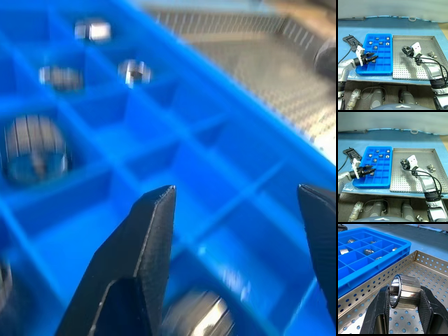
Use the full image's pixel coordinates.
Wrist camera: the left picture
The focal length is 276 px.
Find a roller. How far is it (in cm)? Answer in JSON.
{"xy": [195, 316], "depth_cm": 10.5}
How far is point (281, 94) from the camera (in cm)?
36.8
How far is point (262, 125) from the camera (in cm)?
18.9
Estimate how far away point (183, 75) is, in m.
0.22
